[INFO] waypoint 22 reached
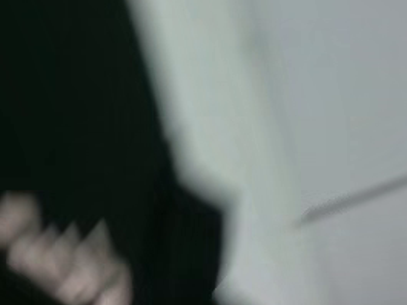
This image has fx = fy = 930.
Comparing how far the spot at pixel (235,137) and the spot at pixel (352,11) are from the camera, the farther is the spot at pixel (352,11).
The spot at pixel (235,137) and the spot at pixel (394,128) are 11 in apart.
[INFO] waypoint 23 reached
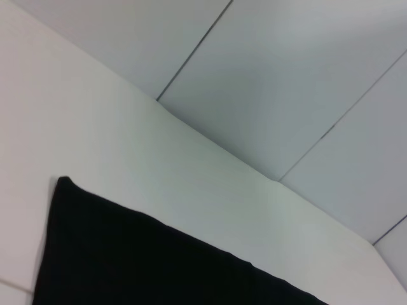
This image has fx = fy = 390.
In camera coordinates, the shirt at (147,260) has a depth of 16 in.
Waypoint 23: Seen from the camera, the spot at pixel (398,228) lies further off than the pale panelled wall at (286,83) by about 11 in.
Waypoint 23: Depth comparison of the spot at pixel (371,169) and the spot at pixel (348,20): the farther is the spot at pixel (371,169).
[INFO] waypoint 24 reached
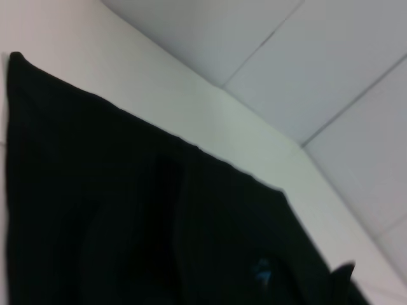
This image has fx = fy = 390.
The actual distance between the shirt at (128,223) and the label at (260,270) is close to 8 in.
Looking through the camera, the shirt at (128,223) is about 14 in away.
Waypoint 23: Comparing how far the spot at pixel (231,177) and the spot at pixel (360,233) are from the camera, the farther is the spot at pixel (360,233).
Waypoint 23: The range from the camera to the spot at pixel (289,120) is 35 in.
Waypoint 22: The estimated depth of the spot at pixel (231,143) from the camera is 31 in.
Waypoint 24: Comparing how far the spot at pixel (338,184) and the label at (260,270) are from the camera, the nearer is the label at (260,270).
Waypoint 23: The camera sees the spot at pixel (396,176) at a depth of 41 in.
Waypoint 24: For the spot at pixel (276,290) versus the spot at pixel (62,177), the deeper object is the spot at pixel (276,290).
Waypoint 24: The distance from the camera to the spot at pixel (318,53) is 41 in.
